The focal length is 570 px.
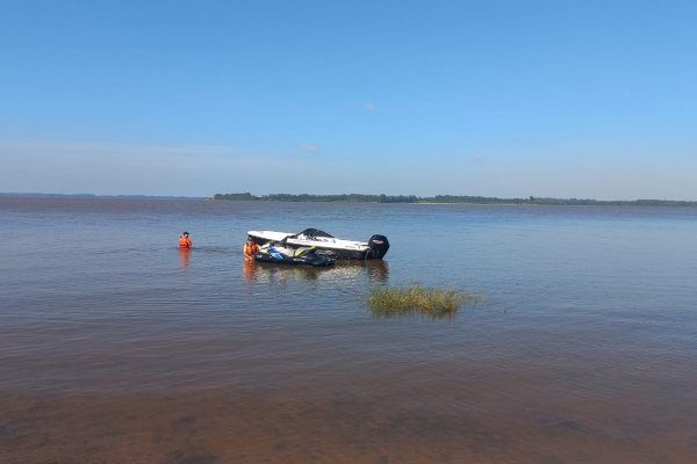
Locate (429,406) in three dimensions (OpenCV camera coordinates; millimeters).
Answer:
(1293, 2801, 9188)

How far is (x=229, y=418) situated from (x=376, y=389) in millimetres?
2654

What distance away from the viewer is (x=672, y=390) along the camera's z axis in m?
10.2

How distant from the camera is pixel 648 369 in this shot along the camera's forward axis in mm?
11430

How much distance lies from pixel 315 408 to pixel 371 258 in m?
21.4

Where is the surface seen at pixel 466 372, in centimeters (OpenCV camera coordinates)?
(225, 269, 1093)

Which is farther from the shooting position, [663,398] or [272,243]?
[272,243]

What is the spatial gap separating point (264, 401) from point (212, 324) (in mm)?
5513

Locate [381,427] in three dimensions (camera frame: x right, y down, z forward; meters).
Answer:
(0.48, 2.84, 8.32)

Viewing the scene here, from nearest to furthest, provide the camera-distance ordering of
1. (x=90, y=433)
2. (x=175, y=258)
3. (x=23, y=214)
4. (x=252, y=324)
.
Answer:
1. (x=90, y=433)
2. (x=252, y=324)
3. (x=175, y=258)
4. (x=23, y=214)

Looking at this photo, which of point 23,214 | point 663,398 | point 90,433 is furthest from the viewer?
point 23,214

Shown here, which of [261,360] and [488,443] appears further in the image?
[261,360]

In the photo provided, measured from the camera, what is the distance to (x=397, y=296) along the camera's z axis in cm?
1692

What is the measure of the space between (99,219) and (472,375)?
5877cm

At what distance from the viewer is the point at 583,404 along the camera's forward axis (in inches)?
373

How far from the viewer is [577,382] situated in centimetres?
1059

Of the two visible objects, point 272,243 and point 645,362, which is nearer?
point 645,362

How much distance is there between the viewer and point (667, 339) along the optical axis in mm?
13734

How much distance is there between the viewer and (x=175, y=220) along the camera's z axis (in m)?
66.2

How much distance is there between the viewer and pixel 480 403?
9.41 m

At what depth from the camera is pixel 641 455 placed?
303 inches

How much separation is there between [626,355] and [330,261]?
656 inches

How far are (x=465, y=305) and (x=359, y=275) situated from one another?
8.18 meters
